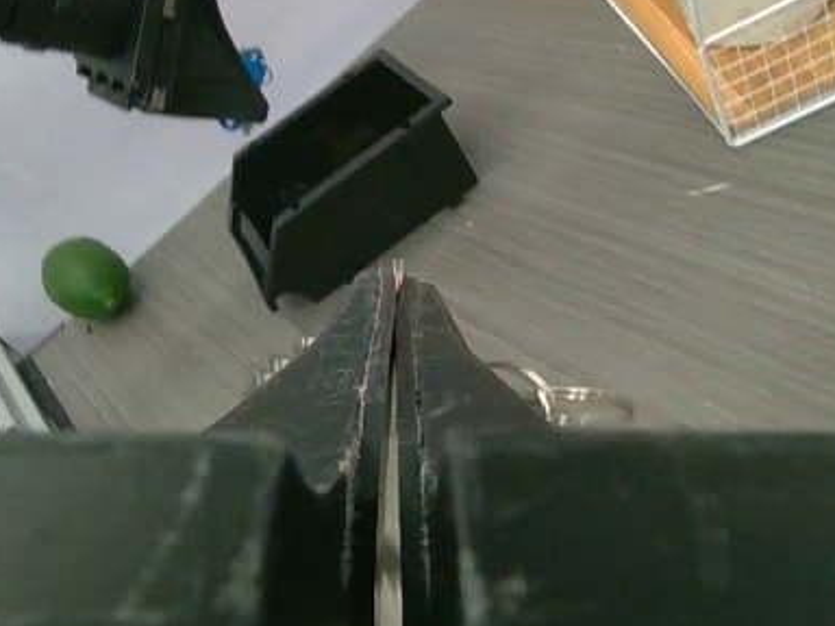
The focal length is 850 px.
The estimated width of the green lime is 8 cm.
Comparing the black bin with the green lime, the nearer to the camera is the black bin.
